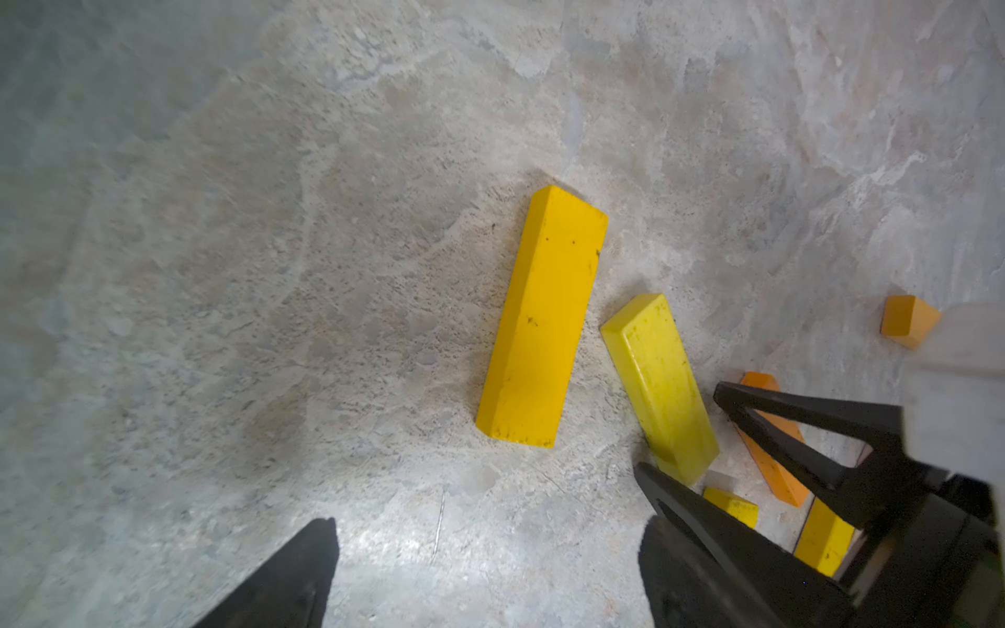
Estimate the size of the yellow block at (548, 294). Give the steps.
True size ≈ 8.6 cm
Opposite edges: (512, 441), (573, 196)
Size in the image = √((573 − 512)² + (441 − 196)²) = 252 px
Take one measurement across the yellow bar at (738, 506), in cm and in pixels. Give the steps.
True size ≈ 3.1 cm
Opposite edges: (707, 487), (757, 518)
Size in the image = √((757 − 707)² + (518 − 487)²) = 59 px
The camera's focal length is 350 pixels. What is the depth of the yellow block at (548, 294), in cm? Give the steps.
Distance from the camera = focal length × true size ÷ size in the image = 350 × 8.6 ÷ 252 = 11.9 cm
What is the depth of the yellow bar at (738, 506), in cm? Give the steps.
Distance from the camera = focal length × true size ÷ size in the image = 350 × 3.1 ÷ 59 = 18.4 cm
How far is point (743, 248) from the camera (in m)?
0.193
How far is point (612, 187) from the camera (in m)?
0.153
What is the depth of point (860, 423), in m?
0.143
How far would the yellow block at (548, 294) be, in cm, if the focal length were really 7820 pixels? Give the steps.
Distance from the camera = focal length × true size ÷ size in the image = 7820 × 8.6 ÷ 252 = 266.9 cm
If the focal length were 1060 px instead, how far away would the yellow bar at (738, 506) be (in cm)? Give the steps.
Distance from the camera = focal length × true size ÷ size in the image = 1060 × 3.1 ÷ 59 = 55.7 cm
